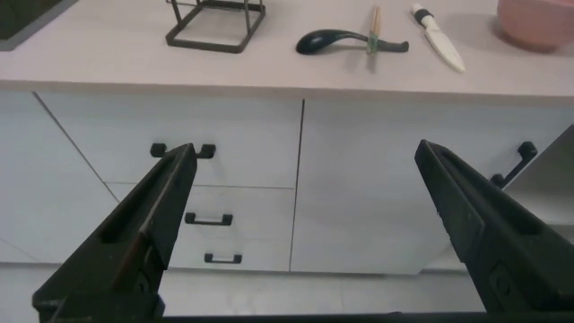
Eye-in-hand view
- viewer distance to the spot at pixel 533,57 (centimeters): 46
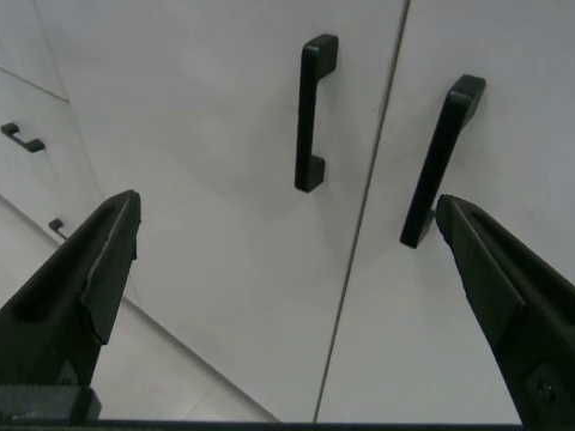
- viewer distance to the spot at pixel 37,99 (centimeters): 53
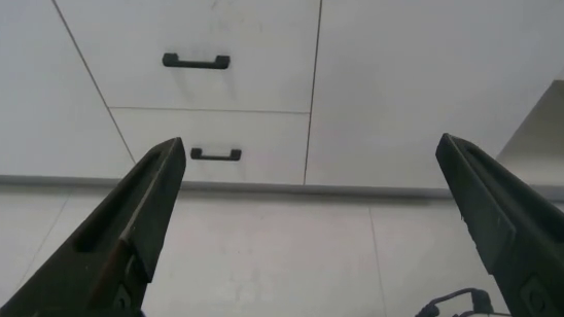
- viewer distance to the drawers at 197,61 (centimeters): 54
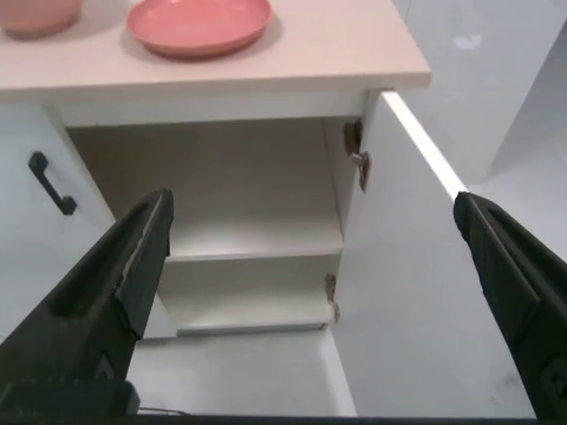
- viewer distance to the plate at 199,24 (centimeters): 47
